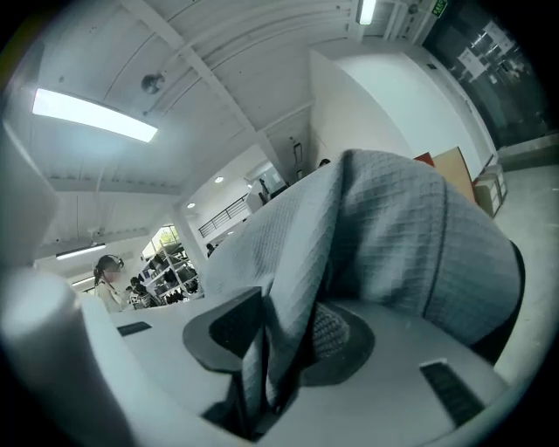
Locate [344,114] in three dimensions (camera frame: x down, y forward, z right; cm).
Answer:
(-158.2, 146.3, 96.0)

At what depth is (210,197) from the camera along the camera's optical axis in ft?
27.04

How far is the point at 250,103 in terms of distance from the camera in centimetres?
158.8

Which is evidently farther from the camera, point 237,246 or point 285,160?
point 285,160

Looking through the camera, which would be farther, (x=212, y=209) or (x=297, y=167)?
(x=212, y=209)

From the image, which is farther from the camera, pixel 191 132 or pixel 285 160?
pixel 285 160

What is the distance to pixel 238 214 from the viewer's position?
8.38 metres

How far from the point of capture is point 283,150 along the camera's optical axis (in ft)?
11.84

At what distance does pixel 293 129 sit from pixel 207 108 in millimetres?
2136

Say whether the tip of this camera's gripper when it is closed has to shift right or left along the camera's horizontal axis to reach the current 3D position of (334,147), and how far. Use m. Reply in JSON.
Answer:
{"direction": "right", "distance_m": 1.199}

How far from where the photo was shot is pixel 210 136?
1834mm

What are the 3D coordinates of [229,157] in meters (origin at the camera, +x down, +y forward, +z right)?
(-1.282, 2.298, -0.939)

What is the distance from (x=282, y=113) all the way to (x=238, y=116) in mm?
903

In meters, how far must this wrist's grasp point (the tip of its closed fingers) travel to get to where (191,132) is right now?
2.41

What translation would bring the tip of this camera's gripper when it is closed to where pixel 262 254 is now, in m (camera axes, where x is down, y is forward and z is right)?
(-0.020, 0.033, -0.010)

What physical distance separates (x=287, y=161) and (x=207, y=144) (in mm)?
3063

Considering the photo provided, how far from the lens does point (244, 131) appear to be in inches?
83.09

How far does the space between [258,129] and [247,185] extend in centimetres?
612.6

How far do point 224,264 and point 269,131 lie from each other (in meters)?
3.08

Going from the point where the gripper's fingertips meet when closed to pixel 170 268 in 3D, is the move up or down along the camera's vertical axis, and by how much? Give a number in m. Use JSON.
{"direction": "down", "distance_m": 0.869}

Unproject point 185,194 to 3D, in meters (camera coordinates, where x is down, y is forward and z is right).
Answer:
(-0.669, 2.564, -2.068)

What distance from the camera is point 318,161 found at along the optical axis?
13.106 feet

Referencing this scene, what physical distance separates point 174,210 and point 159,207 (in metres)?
0.59

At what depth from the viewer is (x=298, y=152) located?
333.7 centimetres

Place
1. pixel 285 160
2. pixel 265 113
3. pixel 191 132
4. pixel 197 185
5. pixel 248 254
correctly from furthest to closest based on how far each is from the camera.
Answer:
pixel 285 160 > pixel 197 185 > pixel 265 113 > pixel 191 132 > pixel 248 254

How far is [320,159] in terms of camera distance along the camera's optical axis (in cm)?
362.7

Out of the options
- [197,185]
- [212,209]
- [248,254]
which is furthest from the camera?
[212,209]
